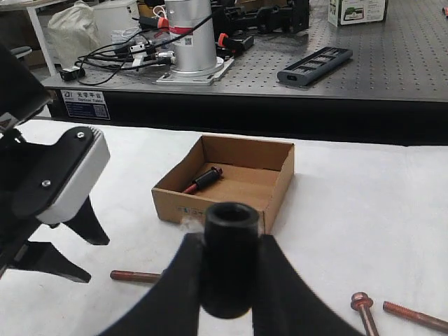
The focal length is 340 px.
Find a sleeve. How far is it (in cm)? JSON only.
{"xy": [230, 281], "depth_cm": 10.2}
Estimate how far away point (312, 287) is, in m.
0.34
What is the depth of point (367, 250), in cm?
37.6
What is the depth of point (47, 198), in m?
0.20
